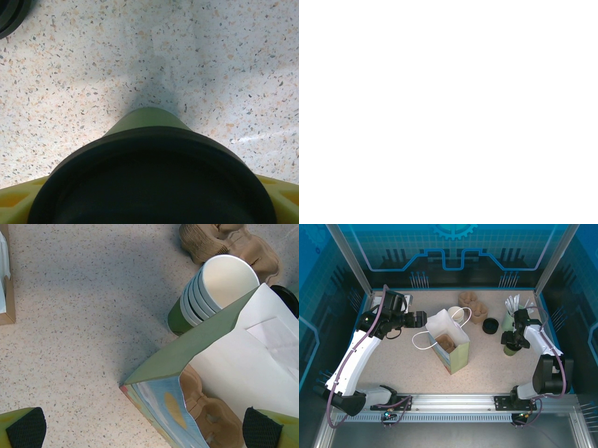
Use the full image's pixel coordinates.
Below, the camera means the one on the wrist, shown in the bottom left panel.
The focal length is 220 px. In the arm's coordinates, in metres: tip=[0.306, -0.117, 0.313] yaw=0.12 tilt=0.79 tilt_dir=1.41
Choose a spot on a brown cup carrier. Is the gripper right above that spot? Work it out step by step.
Brown cup carrier: pixel (214, 418)
Where the gripper would land: (97, 407)
Error right in the picture ~ 0.206 m
Error up in the picture ~ -0.020 m
Picture right, in the arm's axes = (cos(yaw), sin(yaw)) = (cos(0.12), sin(0.12)) = (0.993, 0.120)
Picture up, in the arm's axes = (-sin(yaw), cos(yaw)) = (-0.120, 0.993)
Move = error right * picture right + error up * picture up = 0.206 * (0.993, 0.120) + (-0.020) * (-0.120, 0.993) = (0.207, 0.005) m
Goal = tip + move = (0.306, -0.117) + (0.207, 0.005) = (0.513, -0.112) m
Distance to move = sqrt(0.207**2 + 0.005**2) = 0.207 m
Lined up (within 0.02 m)? 0.207 >= 0.02, so no
